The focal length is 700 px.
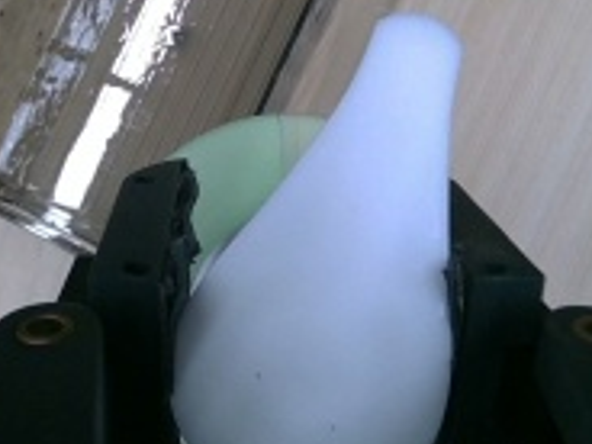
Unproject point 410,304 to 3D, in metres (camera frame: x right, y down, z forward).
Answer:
(0.013, 0.010, 0.087)

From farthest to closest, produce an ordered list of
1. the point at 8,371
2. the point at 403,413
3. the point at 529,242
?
the point at 529,242, the point at 403,413, the point at 8,371

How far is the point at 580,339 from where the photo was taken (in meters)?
0.075

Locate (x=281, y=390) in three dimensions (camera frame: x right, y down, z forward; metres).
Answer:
(-0.002, 0.020, 0.083)

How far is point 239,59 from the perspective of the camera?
1.337 ft

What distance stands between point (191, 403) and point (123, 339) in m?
0.013

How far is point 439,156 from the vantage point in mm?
99

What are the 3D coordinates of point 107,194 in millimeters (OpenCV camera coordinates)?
(-114, -17, 410)

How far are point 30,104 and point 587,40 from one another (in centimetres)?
32.4

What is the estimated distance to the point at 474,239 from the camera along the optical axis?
0.092 meters

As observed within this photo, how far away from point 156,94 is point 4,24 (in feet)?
0.313

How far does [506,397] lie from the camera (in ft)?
0.284

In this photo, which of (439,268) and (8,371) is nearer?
(8,371)

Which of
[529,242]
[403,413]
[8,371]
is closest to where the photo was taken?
[8,371]

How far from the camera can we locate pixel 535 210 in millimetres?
398

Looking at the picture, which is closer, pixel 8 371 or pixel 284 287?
pixel 8 371

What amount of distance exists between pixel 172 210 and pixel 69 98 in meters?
0.348

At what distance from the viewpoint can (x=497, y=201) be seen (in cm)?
39.9

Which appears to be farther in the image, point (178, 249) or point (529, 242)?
point (529, 242)

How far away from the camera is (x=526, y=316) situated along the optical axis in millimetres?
83

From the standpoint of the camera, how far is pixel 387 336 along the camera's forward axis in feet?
0.278

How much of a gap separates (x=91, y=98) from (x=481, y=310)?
0.369m

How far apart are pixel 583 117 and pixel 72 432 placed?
39.0 cm
